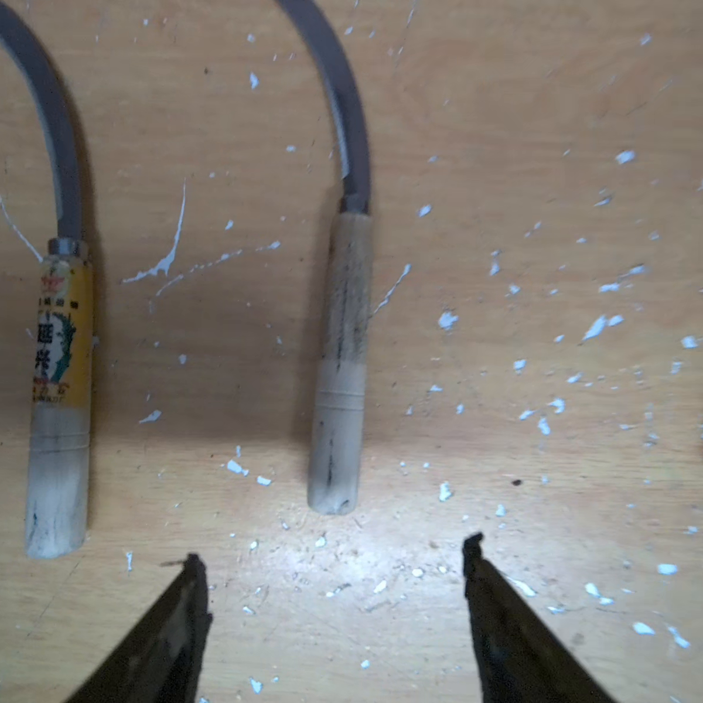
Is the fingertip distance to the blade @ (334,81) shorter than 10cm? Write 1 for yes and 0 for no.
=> 0
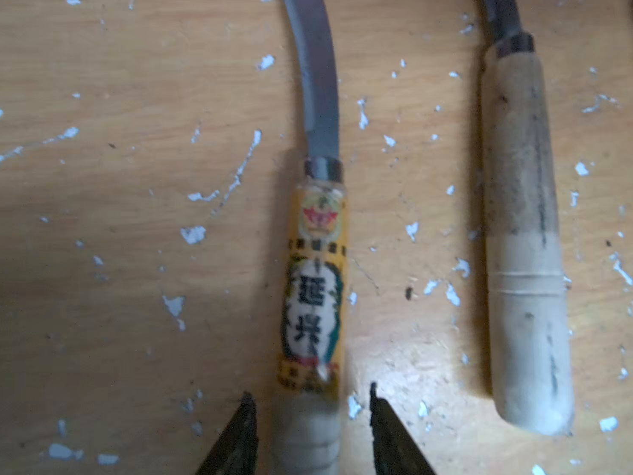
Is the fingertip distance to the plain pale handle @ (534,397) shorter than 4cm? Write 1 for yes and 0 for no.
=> 0
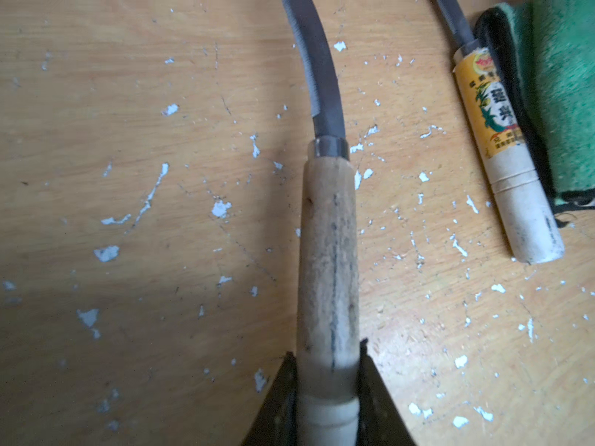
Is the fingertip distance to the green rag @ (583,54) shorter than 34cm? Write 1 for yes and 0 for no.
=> 1
